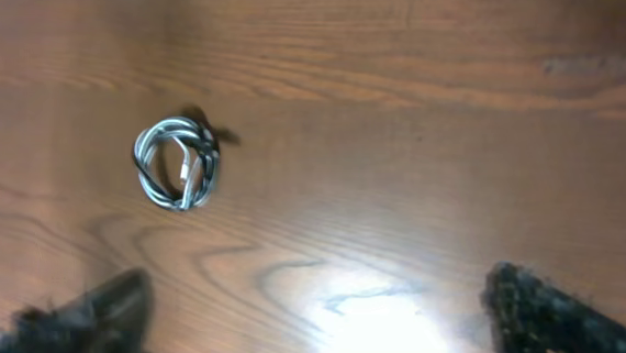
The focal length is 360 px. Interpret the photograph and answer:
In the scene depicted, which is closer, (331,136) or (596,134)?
(596,134)

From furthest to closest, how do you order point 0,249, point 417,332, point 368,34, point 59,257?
1. point 0,249
2. point 59,257
3. point 368,34
4. point 417,332

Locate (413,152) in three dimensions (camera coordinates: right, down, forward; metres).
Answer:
(0.102, -0.025, 0.363)

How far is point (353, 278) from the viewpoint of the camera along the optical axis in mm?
384

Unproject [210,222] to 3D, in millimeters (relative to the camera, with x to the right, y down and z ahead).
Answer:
(-132, 59, 459)

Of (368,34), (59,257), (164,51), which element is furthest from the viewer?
(59,257)

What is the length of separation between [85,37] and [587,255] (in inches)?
27.88

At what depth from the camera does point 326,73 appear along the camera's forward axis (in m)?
0.400

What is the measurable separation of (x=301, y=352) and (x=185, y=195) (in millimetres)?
234

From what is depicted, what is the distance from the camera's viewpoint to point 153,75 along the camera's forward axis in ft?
1.639

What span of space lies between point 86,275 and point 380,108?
514mm

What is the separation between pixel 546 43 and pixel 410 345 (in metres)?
0.315

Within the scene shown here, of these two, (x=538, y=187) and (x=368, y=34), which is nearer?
(x=538, y=187)

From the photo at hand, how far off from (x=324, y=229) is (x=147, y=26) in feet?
1.261

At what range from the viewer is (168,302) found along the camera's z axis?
0.486 meters

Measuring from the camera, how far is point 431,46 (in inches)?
14.08

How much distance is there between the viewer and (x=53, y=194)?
0.585 m

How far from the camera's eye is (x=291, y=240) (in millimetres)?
413

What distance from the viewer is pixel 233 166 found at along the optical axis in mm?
446

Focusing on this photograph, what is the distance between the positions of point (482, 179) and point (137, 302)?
0.323 metres

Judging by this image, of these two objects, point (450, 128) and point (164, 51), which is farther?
point (164, 51)

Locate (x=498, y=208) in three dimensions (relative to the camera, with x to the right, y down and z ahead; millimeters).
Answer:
(173, 30, 332)

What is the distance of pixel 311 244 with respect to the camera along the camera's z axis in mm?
403
